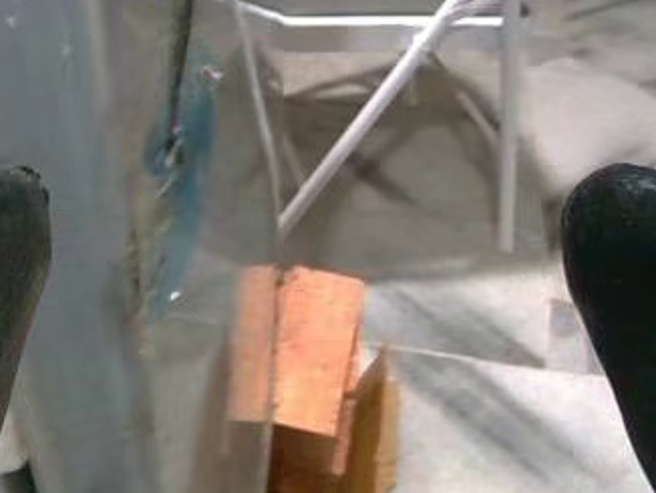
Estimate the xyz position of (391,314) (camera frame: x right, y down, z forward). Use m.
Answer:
(0.081, 0.086, 1.086)

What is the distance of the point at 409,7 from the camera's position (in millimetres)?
934

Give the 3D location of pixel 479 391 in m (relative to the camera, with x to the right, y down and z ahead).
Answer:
(0.181, 0.171, 1.024)

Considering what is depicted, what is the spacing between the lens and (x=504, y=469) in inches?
37.92

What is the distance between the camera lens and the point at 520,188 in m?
1.293

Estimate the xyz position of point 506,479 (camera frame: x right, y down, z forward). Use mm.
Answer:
(195, 256, 957)

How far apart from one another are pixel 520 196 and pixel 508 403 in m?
0.380

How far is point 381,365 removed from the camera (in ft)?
3.230

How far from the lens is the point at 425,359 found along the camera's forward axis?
1.046m

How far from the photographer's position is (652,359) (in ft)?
0.282

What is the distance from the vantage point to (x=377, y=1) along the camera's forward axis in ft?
3.075

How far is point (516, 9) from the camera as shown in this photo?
925 millimetres

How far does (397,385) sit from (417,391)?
0.025 meters

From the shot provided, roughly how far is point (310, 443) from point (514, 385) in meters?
0.349

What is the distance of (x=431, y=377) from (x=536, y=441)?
0.136 metres

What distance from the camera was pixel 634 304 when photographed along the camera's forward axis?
88 millimetres
